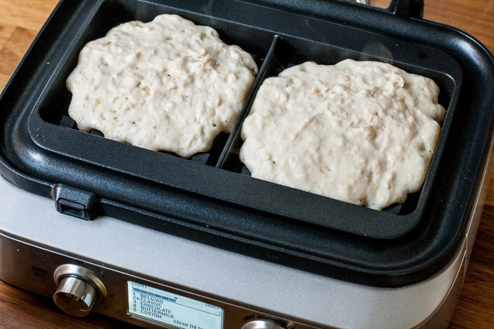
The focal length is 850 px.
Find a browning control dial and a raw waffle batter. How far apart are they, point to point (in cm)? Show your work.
Browning control dial: pixel (77, 289), depth ≈ 53.7 cm
Raw waffle batter: pixel (344, 130), depth ≈ 56.1 cm
Gap across the image ≈ 19.9 cm
Depth gap = 56.1 - 53.7 = 2.4 cm
Distance = √(gap across the image² + depth gap²) = √(19.9² + 2.4²) = 20.0 cm
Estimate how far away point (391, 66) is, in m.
0.60
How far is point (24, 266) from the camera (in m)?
0.56
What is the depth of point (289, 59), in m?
0.62
